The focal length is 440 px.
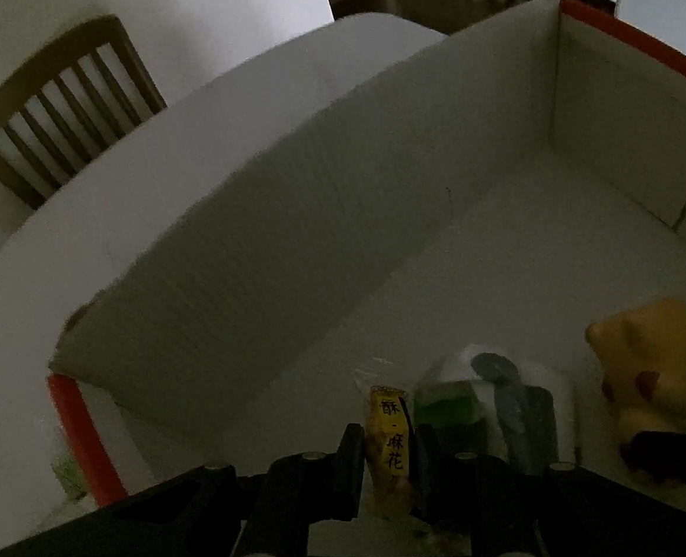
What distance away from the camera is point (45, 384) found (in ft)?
0.84

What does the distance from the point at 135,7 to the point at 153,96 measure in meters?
0.23

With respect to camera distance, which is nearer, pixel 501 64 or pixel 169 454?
pixel 169 454

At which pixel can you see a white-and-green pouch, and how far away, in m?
[482, 408], 0.120 m

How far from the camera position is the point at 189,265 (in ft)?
0.47

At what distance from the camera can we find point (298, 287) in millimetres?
187

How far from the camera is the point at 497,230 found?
0.739 ft

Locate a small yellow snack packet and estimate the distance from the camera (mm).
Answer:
(389, 449), 131 mm

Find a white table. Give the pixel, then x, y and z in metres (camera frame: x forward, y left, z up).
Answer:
(98, 202), at (0.337, 0.212, 0.070)

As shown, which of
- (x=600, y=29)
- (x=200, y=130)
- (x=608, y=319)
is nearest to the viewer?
(x=608, y=319)

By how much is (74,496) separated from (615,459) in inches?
11.05

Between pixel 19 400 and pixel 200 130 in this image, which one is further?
pixel 200 130

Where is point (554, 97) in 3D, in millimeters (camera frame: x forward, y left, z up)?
(216, -116, 107)

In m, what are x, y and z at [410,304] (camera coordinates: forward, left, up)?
(0.216, -0.033, -0.013)

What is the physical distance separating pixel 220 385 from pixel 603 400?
6.83 inches

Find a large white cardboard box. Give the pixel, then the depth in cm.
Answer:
(369, 185), 17.8 cm

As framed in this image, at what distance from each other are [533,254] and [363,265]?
8.8 centimetres

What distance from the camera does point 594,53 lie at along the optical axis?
171mm

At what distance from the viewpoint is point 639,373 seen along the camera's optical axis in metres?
0.12

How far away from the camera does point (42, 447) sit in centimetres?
23.3

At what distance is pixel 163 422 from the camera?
173 mm
